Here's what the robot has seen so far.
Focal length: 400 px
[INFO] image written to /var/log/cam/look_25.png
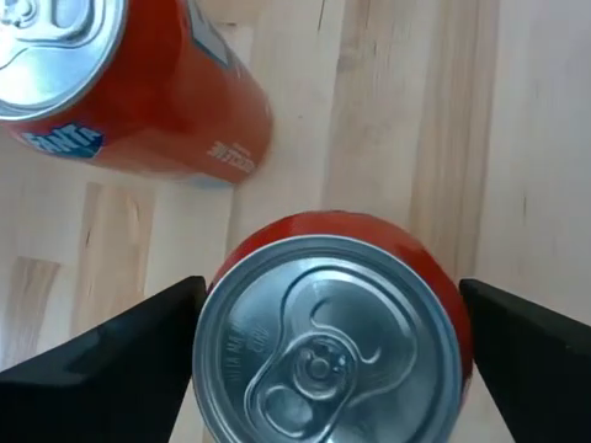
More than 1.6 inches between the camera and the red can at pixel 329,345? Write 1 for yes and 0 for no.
1
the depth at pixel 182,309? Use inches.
3 inches
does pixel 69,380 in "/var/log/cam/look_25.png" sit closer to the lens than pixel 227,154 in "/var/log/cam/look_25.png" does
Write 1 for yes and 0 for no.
1
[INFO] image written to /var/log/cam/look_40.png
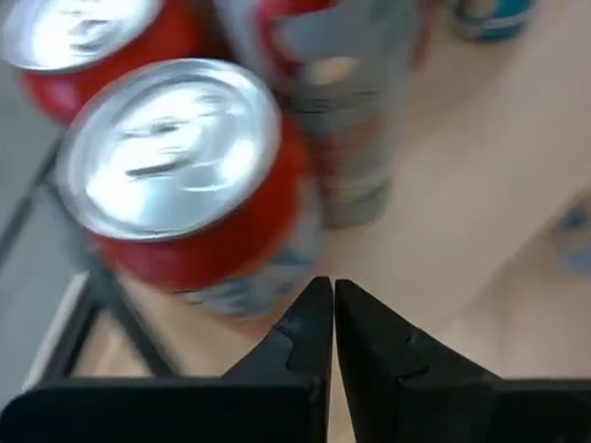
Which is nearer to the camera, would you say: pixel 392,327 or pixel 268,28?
Pixel 392,327
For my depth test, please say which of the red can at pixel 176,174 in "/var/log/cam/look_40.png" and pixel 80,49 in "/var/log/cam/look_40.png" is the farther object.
Pixel 80,49 in "/var/log/cam/look_40.png"
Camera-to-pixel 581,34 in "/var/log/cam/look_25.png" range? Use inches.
7 inches
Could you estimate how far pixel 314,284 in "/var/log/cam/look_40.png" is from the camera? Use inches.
4 inches
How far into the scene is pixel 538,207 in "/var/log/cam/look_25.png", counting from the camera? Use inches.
7 inches
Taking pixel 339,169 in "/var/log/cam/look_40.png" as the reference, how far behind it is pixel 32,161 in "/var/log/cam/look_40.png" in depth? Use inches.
57 inches
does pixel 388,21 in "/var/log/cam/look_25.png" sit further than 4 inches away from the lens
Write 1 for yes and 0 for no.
1
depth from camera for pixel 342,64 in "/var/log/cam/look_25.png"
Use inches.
8 inches
